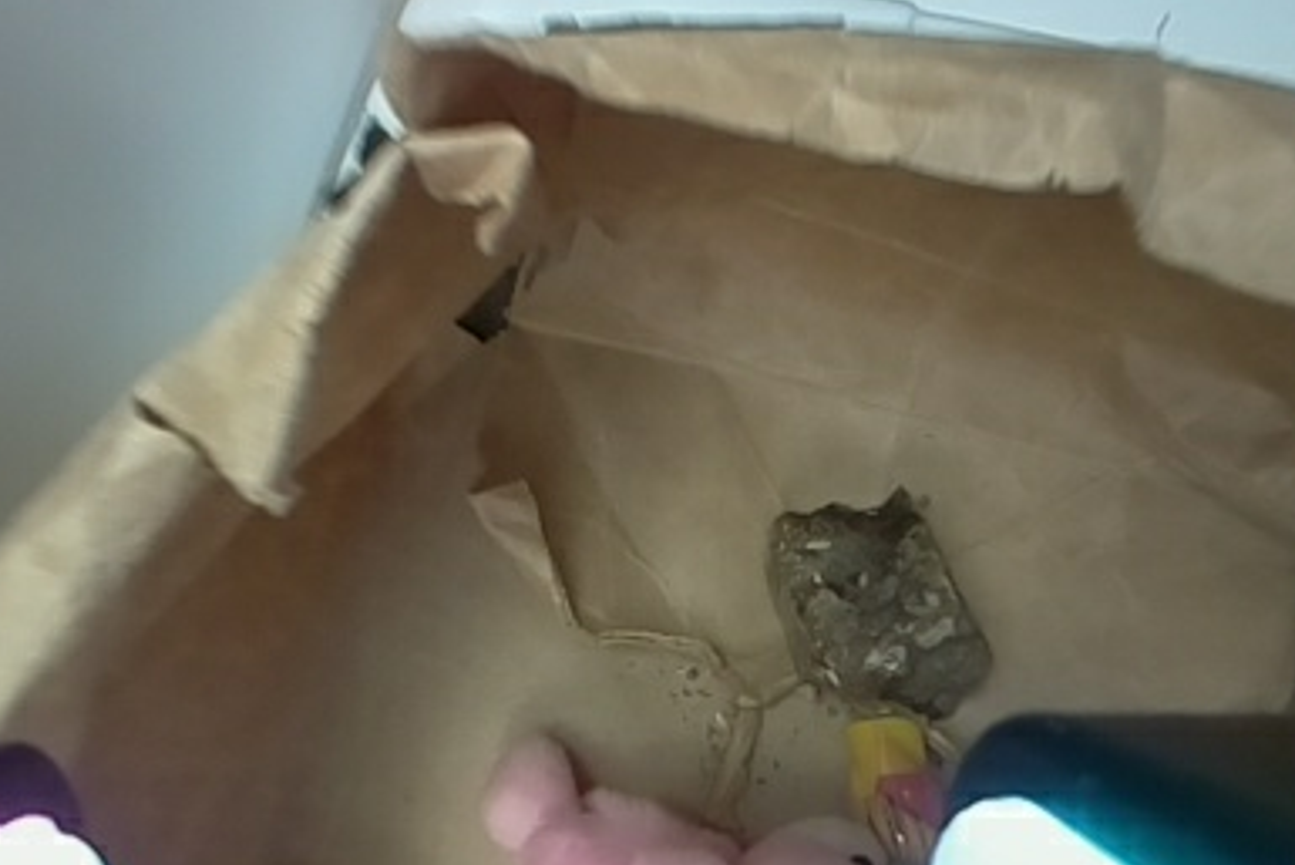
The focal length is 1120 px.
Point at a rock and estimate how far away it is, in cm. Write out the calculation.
Position in the image: (869, 607)
Opposite edges: (849, 510), (906, 704)
Span in pixels = √((906 - 849)² + (704 - 510)²) = 202 px
Real span ≈ 3.4 cm
Distance from the camera = focal length × real span / span in pixels = 1120 × 3.4 / 202 = 18.9 cm
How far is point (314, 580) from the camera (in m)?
0.218
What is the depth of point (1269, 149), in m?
0.100
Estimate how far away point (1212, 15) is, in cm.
22.4
